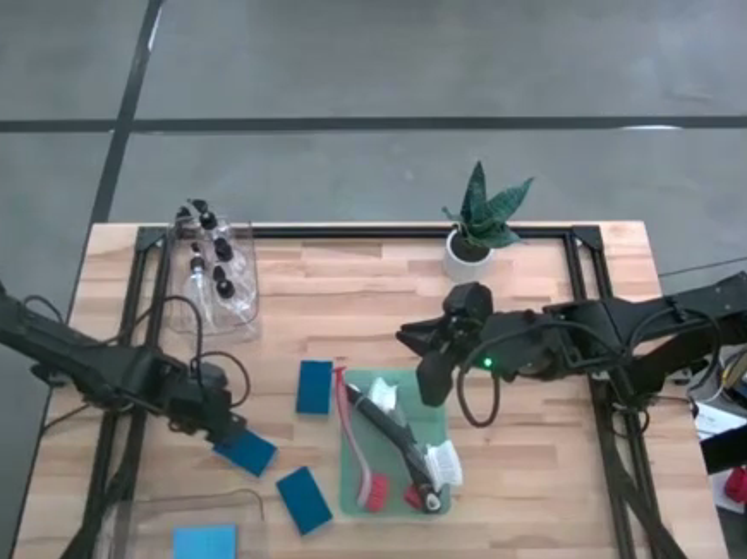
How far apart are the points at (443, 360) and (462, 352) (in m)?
0.04
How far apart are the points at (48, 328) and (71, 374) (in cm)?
16.1
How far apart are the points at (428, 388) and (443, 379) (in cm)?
2.1
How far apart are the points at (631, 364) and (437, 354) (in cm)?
43.5
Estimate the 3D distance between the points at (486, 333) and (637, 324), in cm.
16.3
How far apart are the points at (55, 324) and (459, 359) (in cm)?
53.2
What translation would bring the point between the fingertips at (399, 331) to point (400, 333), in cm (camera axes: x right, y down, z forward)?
0.1, 0.2, -1.5
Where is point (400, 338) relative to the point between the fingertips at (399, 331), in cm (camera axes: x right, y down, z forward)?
0.1, 0.9, -1.2
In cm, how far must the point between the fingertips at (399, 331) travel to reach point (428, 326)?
4.2
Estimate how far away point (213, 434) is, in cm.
87.8
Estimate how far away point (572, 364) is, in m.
0.58
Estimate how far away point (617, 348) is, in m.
0.59
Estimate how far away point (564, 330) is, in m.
0.60
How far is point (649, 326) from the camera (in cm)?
60.6
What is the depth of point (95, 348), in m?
0.75
